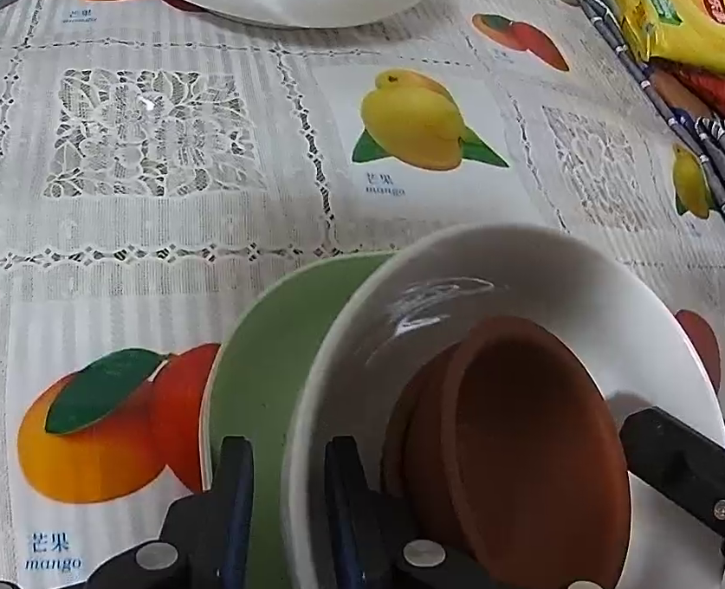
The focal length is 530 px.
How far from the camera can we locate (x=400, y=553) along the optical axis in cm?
7.8

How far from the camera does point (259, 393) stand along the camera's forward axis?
4.70 inches

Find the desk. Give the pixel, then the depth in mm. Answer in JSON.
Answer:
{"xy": [140, 149], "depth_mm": 182}

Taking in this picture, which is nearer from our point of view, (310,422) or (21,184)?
(310,422)

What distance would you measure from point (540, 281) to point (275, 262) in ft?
0.29

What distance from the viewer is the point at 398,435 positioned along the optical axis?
0.345 ft

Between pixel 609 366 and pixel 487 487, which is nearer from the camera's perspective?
pixel 487 487

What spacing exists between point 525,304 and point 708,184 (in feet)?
1.07

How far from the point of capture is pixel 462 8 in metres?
0.33

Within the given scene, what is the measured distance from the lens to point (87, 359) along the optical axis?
14.3 centimetres

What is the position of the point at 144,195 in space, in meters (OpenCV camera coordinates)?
(-0.076, -0.036, 0.174)

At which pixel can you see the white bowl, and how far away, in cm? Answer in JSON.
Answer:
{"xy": [513, 281], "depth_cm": 13.2}

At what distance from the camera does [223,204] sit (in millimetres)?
182

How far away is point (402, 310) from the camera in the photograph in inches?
4.59

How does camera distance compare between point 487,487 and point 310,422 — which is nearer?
point 310,422

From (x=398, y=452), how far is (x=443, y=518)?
17 mm

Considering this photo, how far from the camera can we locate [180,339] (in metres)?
0.16

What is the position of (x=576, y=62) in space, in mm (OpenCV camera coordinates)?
(167, -175, 355)

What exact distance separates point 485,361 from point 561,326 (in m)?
0.04
